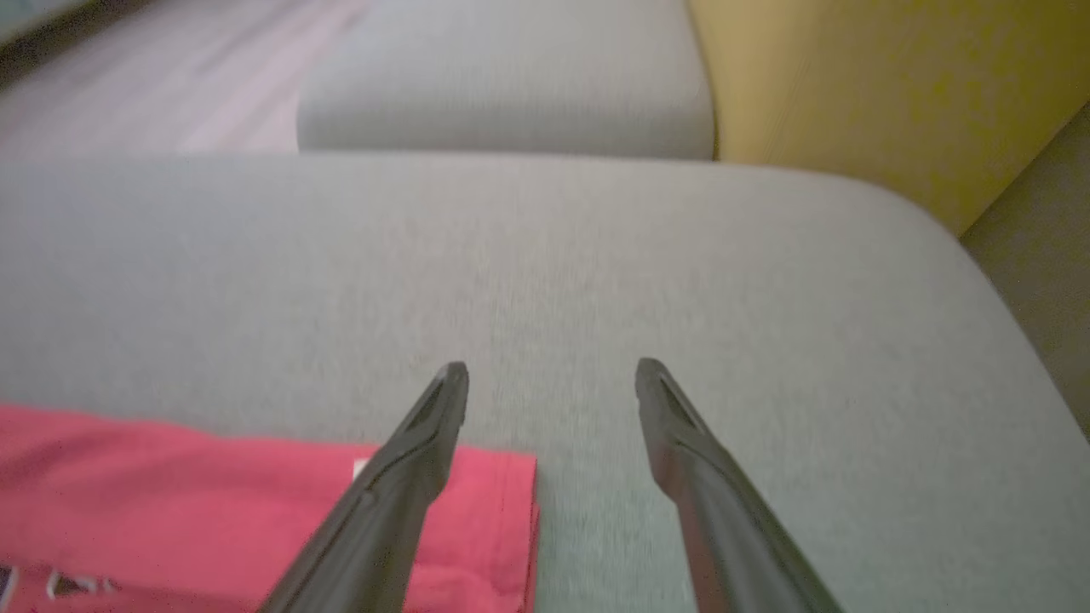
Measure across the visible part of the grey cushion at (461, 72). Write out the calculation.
Actual size ≈ 52.2 cm
Edge pixels: (314, 69), (705, 79)
Size in the image = sqrt((705 - 314)^2 + (79 - 69)^2) = 391 px
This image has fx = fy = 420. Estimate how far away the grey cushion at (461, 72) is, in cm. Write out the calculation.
Depth = focal length * actual size / size in the image = 420 * 52.2 / 391 = 56.1 cm
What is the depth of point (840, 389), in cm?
23.1
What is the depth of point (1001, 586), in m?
0.178
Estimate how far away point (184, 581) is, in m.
0.161
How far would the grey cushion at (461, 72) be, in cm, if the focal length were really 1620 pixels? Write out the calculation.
Depth = focal length * actual size / size in the image = 1620 * 52.2 / 391 = 216.3 cm
